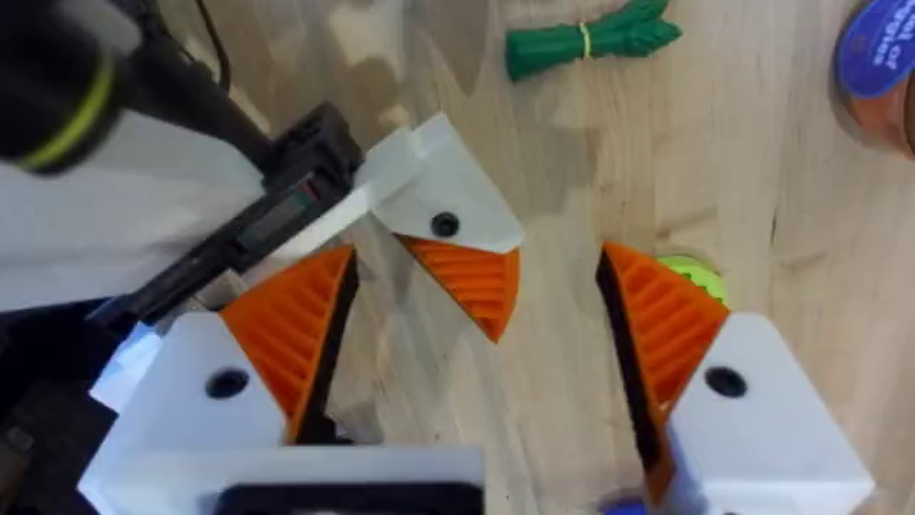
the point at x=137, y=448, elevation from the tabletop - 29.2 cm
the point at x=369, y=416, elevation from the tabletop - 0.0 cm
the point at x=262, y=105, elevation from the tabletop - 0.0 cm
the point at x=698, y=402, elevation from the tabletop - 28.8 cm
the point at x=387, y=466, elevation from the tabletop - 29.9 cm
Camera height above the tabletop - 34.9 cm
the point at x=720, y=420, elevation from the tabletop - 29.1 cm
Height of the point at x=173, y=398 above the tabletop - 28.3 cm
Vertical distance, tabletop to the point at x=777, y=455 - 29.8 cm
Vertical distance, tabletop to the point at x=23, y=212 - 25.4 cm
